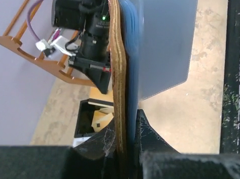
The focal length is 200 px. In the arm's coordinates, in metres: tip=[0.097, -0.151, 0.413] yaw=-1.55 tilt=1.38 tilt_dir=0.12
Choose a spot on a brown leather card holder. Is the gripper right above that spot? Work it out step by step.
Brown leather card holder: at (115, 49)
Going straight down, the gripper lands at: (218, 168)
Error right in the picture ≈ 0.029 m (measured in the arm's xy plane; from this camera angle, the point appears left of the landing spot)
Error up in the picture ≈ 0.003 m
Picture right, in the arm's axes = (cos(yaw), sin(yaw)) = (cos(-1.55), sin(-1.55)) = (0.021, -1.000)
Picture up, in the arm's axes = (-sin(yaw), cos(yaw)) = (1.000, 0.021)
Move = error right × picture right + error up × picture up = 0.029 × (0.021, -1.000) + 0.003 × (1.000, 0.021) = (0.004, -0.029) m
New position = tip + move = (0.097, -0.151) + (0.004, -0.029) = (0.101, -0.180) m
Distance to move = √(0.004² + (-0.029)²) = 0.029 m
Lined up (within 0.02 m)? 0.029 ≥ 0.02, so no
